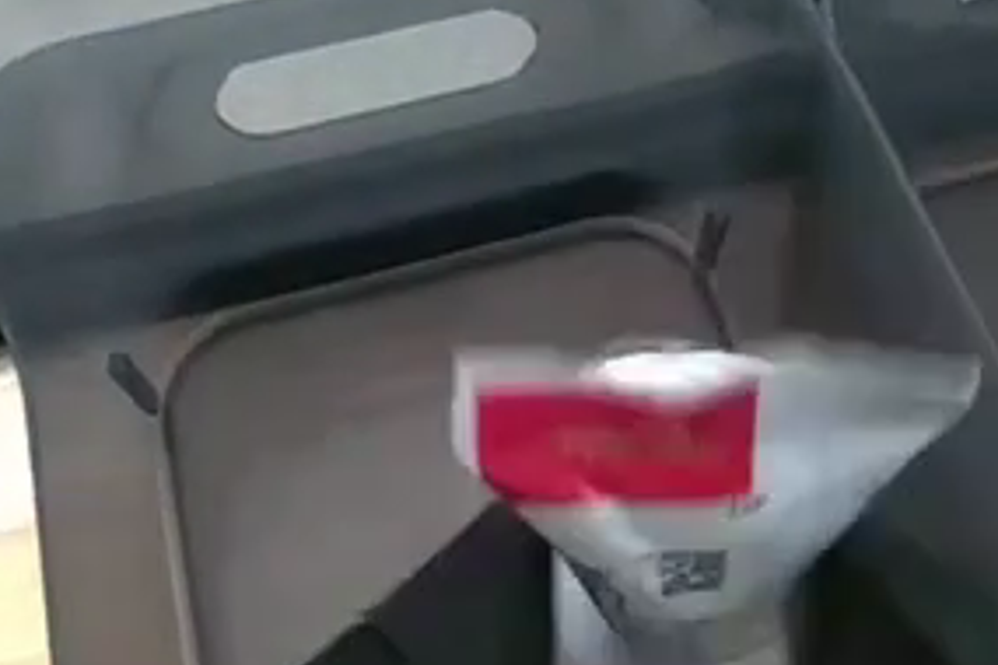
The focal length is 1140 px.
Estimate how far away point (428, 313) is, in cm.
25.0
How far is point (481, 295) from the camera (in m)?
0.252
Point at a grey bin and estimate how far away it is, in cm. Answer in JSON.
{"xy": [243, 281], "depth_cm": 24.1}
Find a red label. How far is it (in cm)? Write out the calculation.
Location: (576, 449)
Edges: (477, 448), (754, 444)
Span in pixels = √((754 − 477)² + (448 − 444)²) = 277 px
True span ≈ 1.8 cm
Depth = focal length × true span / span in pixels = 1140 × 1.8 / 277 = 7.4 cm
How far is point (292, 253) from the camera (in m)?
0.239
